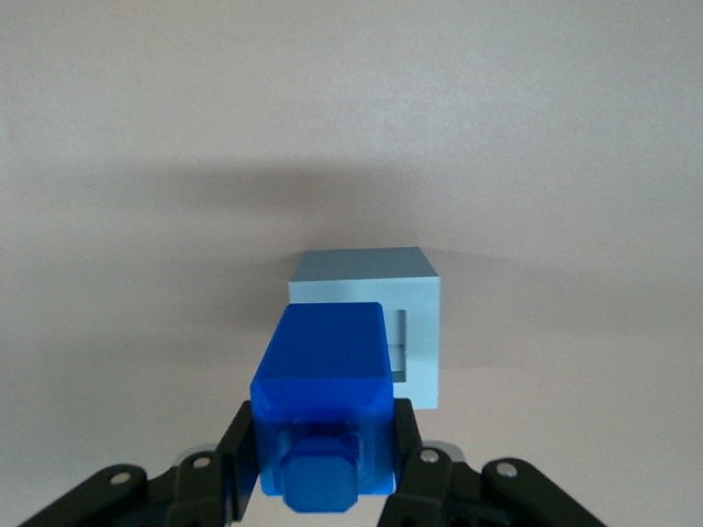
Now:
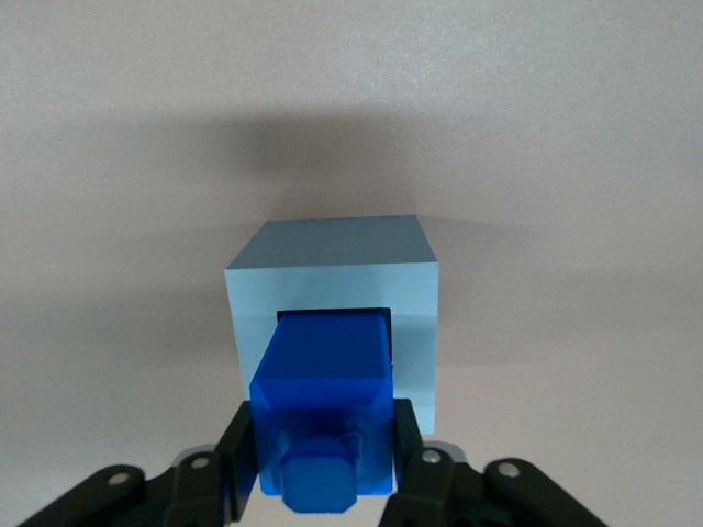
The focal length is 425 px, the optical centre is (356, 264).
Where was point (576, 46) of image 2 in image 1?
[551, 121]
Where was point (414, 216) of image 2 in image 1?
[418, 248]
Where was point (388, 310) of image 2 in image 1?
[399, 316]
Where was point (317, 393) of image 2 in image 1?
moved
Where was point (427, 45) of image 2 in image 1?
[436, 114]
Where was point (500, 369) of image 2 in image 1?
[487, 380]
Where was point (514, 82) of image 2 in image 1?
[503, 145]
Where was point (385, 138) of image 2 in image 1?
[399, 183]
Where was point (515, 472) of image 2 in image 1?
on the gripper
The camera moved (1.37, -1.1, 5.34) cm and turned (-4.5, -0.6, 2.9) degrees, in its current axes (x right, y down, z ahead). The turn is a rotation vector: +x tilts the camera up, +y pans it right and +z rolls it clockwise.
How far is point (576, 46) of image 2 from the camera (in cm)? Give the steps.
Same point in image 1: (551, 121)
Lens distortion: small
With the camera's turn undone = (551, 121) rotated by (4.5, 0.6, -2.9) degrees = (554, 72)
Parallax in y = 72 - 46 = 26 px
Pixels from centre = 72 - 264 = -192 px
Depth = (focal length * move down - pixels from centre * move ahead) / parallax = (425 * (-1.1) - (-192) * 5.34) / 26 = (-467.5 - (-1025.28)) / 26 = 557.78 / 26 = 21.5 cm
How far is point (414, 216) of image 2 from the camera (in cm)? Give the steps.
Same point in image 1: (418, 248)
Lens distortion: small
With the camera's turn undone = (418, 248) rotated by (4.5, 0.6, -2.9) degrees = (421, 211)
Parallax in x = 421 - 414 = 7 px, too small to triangulate
Estimated depth: about 24.2 cm
